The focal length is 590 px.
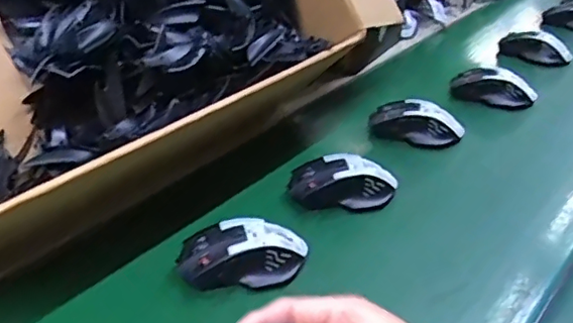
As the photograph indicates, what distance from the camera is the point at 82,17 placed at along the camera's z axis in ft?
2.23

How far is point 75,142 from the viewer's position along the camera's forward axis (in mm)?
633

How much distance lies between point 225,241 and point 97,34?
0.910 feet

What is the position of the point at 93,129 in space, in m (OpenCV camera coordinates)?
(-0.209, -0.034, 0.636)

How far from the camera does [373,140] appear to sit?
2.527ft

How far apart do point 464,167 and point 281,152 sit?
0.30 metres

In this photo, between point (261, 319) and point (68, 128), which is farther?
point (68, 128)

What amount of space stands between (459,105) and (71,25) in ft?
1.67

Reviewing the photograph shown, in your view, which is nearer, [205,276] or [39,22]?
[205,276]

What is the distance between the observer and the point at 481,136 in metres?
0.77

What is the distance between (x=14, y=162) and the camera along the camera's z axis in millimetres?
597

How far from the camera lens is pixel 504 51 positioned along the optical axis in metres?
1.00

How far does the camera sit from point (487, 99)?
836 millimetres

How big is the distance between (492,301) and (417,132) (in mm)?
245

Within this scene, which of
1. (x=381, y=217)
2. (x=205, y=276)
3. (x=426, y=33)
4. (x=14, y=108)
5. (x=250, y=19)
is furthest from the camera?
(x=426, y=33)

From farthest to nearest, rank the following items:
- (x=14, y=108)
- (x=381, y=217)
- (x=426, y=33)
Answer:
(x=426, y=33), (x=381, y=217), (x=14, y=108)

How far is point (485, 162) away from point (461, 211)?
70 millimetres

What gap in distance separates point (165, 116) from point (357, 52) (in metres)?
0.37

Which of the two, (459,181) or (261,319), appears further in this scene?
(459,181)

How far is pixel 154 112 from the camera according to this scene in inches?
26.40

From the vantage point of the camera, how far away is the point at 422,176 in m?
0.76

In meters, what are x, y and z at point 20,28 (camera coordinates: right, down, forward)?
(-0.303, -0.151, 0.671)

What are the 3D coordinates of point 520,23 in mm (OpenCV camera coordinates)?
(499, -294, 1259)
